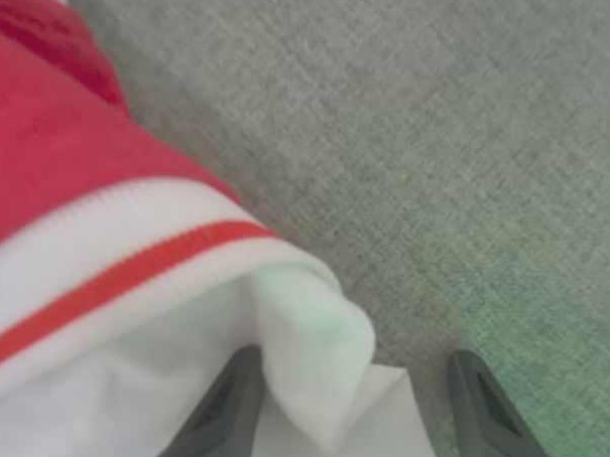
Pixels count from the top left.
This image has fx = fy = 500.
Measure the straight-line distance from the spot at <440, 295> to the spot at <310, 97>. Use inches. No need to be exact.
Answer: 2 in.
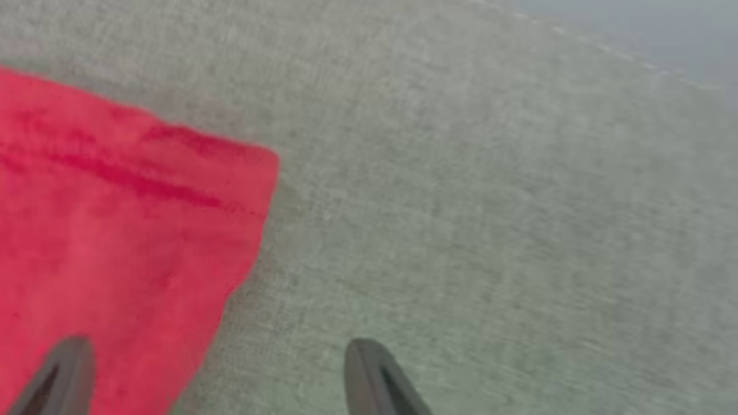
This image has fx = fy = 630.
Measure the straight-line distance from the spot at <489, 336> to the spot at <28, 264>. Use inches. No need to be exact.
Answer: 5 in.
